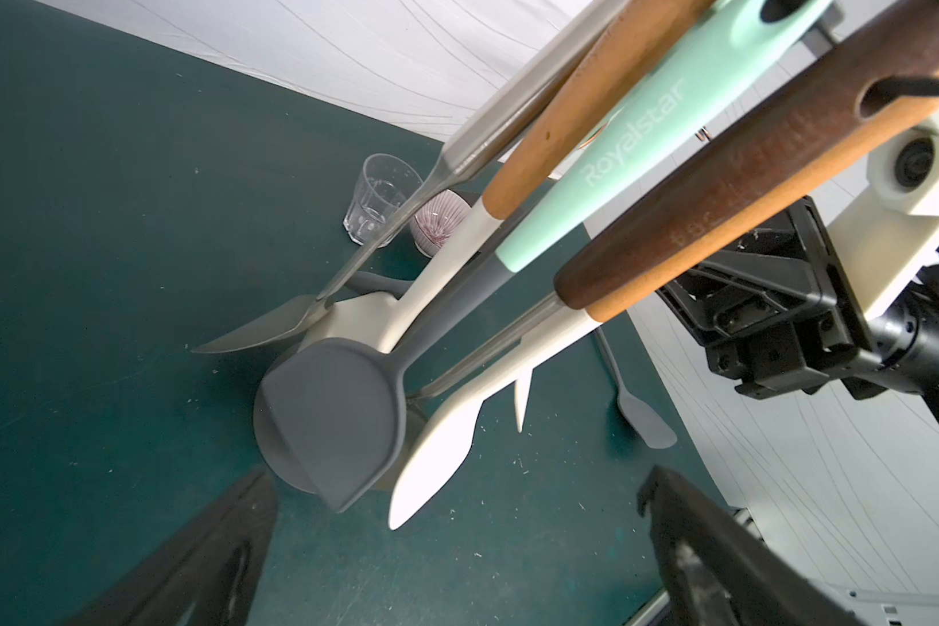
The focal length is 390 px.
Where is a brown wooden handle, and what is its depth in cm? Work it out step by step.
Pixel: (726, 189)
Edges: (736, 122), (793, 199)
Span in pixels = sqrt((793 - 736)^2 + (199 - 122)^2) = 96 px
Real span: about 2.4 cm
Distance from the camera = focal length * real span / span in pixels = 390 * 2.4 / 96 = 9.8 cm
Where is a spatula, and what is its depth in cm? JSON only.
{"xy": [508, 113], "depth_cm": 14.1}
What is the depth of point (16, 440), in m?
0.249
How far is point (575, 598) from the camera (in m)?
0.416
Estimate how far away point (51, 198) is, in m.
0.327
